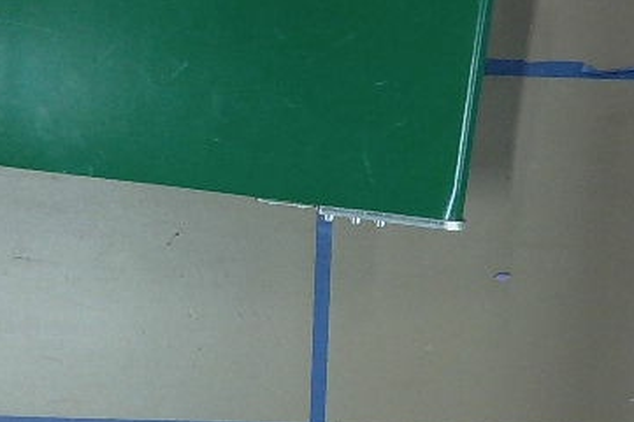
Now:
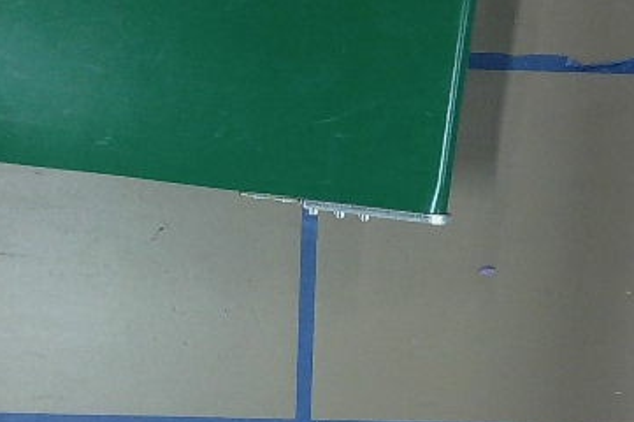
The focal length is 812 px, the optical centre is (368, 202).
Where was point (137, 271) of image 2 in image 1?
[153, 276]
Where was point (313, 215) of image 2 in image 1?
[328, 221]
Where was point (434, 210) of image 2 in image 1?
[449, 216]
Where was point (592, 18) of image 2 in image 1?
[608, 24]
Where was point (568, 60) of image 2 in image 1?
[583, 66]
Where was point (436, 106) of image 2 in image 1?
[451, 113]
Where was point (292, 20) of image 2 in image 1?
[308, 26]
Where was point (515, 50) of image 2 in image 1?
[531, 56]
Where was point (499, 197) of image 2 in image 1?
[514, 203]
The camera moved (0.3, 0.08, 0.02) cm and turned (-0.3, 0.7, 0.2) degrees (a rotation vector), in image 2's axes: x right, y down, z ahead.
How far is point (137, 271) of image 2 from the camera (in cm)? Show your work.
In image 1: (153, 276)
Lens distortion: small
Without the rotation = (153, 276) rotated by (0.3, -0.7, -0.2) degrees = (143, 273)
Disparity in x = 143 - 137 = 6 px, too small to triangulate
Depth: about 51.6 cm
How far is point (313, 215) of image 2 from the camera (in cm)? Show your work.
In image 1: (328, 221)
Lens distortion: small
Without the rotation = (328, 221) rotated by (0.3, -0.7, -0.2) degrees = (318, 217)
Disparity in x = 318 - 313 = 5 px, too small to triangulate
Depth: about 51.2 cm
